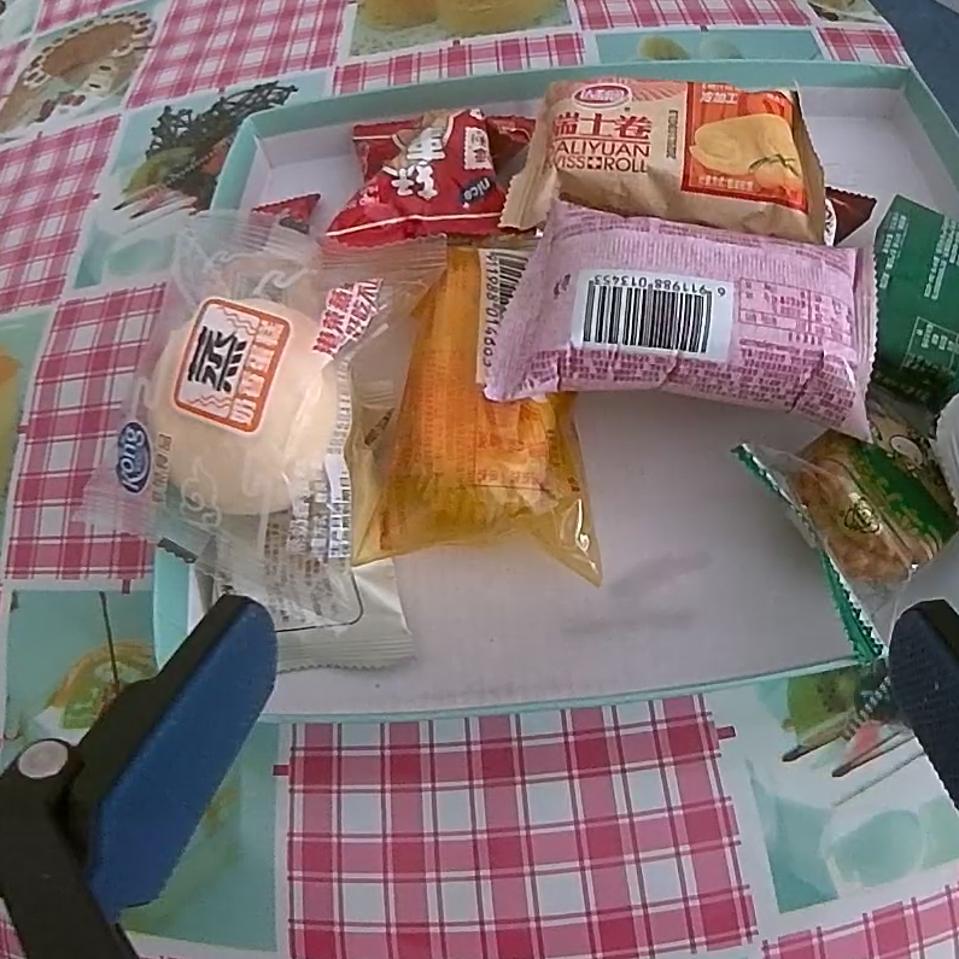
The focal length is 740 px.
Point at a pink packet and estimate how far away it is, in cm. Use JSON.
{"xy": [620, 299], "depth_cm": 18.6}
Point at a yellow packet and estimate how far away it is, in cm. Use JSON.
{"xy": [466, 468], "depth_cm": 18.7}
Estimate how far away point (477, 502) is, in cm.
18.7
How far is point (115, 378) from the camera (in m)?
0.249
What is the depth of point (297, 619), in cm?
19.4
